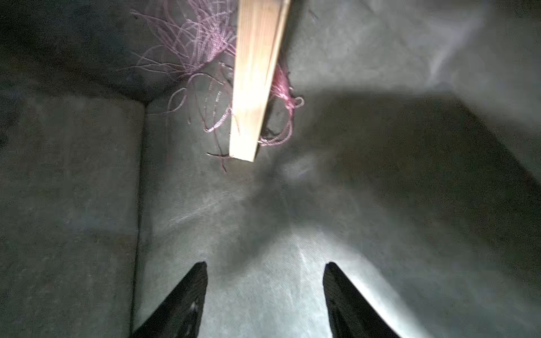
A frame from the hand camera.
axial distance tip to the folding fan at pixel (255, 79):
8.4 cm
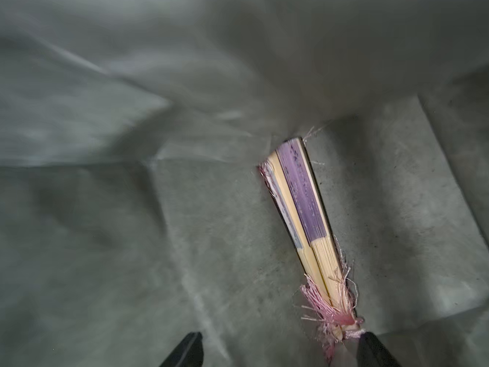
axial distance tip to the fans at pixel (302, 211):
17.3 cm
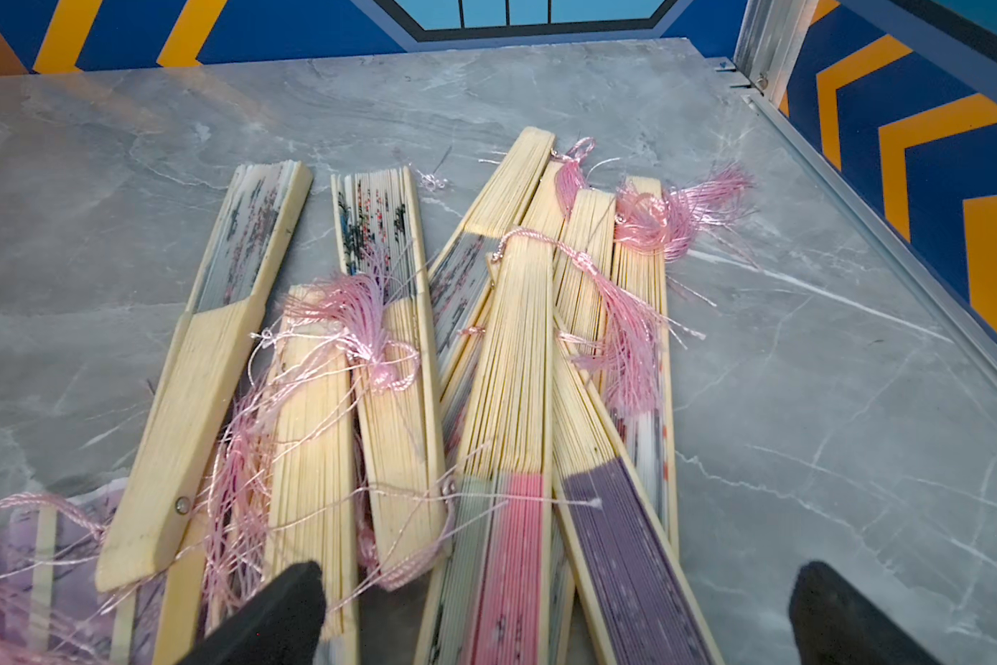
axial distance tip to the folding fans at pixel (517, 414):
6.8 cm
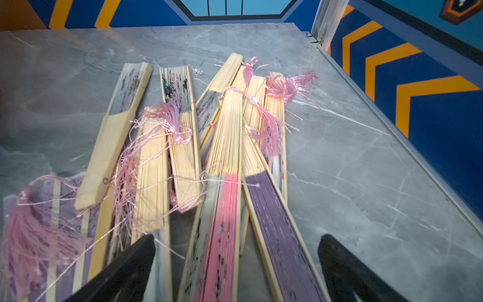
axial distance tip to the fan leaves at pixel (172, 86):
17.5 cm
